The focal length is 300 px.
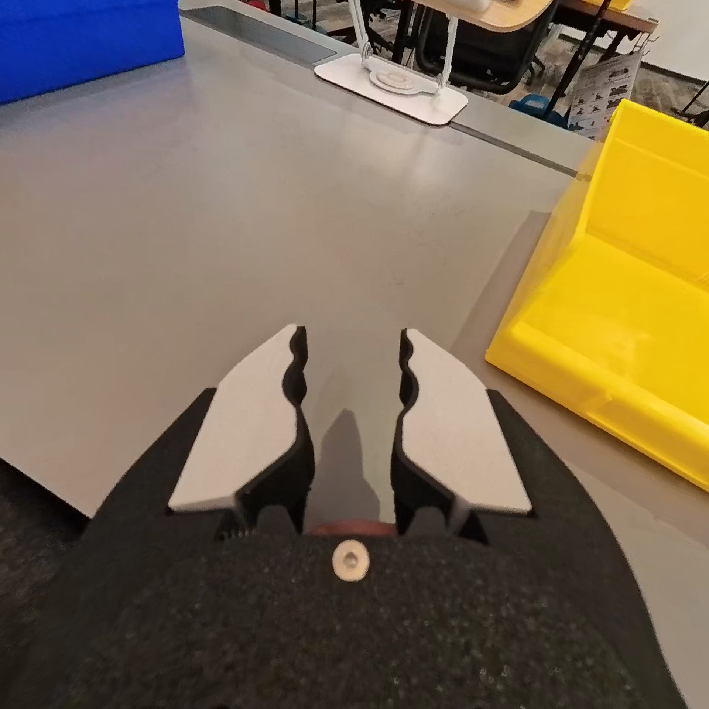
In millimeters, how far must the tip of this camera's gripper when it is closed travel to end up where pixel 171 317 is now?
134

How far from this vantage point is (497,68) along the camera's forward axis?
4.468 ft

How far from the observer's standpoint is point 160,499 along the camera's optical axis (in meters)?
0.061

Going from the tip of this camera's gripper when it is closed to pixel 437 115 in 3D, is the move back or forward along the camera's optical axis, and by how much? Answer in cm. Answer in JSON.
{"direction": "forward", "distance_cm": 30.4}

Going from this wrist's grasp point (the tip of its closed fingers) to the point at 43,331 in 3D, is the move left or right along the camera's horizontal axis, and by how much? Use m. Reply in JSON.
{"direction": "left", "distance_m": 0.185}

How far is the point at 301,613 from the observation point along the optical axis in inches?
1.71

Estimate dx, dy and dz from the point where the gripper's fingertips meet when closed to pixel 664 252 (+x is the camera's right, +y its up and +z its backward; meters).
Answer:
(0.333, 0.099, -0.175)

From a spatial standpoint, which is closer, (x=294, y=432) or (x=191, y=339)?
(x=294, y=432)

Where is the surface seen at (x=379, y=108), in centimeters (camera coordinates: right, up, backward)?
(3.6, 35.9, -43.4)

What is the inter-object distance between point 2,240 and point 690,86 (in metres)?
6.966

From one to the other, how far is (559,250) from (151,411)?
0.758ft

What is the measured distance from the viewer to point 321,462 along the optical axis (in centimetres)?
16.5

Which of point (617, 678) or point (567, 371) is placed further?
point (567, 371)

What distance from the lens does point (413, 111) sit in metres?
0.439

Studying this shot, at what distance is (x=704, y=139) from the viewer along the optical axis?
0.865ft

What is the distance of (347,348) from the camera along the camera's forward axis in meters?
0.208

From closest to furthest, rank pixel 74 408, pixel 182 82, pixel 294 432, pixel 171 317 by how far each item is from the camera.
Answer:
pixel 294 432
pixel 74 408
pixel 171 317
pixel 182 82

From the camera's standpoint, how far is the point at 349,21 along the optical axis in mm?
2979

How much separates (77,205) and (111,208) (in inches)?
0.94

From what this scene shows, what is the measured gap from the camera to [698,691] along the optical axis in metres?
0.139

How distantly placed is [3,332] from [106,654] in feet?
0.736

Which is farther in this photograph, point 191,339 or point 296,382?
point 191,339

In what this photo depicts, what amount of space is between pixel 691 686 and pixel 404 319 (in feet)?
0.773

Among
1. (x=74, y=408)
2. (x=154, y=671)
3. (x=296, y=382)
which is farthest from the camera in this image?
(x=74, y=408)

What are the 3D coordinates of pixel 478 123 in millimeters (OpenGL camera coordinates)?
(194, 362, -466)

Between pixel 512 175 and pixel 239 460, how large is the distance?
1.561ft

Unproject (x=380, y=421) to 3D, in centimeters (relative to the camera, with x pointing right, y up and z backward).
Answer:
(1.6, -4.1, -18.4)
